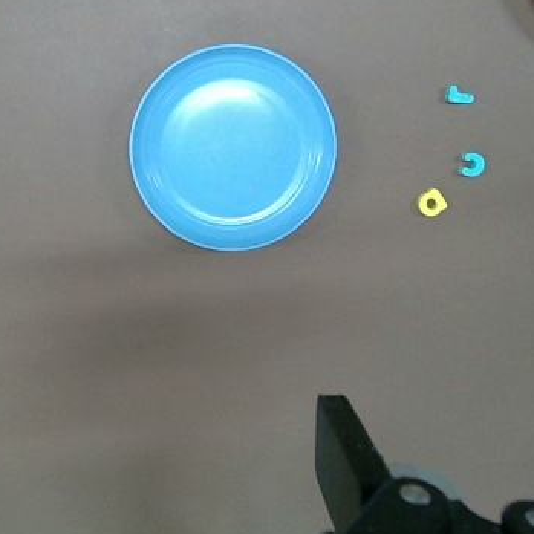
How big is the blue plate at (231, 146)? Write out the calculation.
True size ~ 19.8 cm
Edge pixels: (159, 221), (307, 73)
Apparent size = sqrt((307 - 159)**2 + (221 - 73)**2) = 209 px
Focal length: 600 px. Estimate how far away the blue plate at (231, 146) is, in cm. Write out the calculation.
Distance = focal length * true size / apparent size = 600 * 19.8 / 209 = 56.8 cm
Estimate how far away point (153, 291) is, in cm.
60.5
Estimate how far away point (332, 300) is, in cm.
61.0
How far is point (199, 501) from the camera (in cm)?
63.3
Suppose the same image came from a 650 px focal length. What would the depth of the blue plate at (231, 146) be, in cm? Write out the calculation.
Distance = focal length * true size / apparent size = 650 * 19.8 / 209 = 61.6 cm
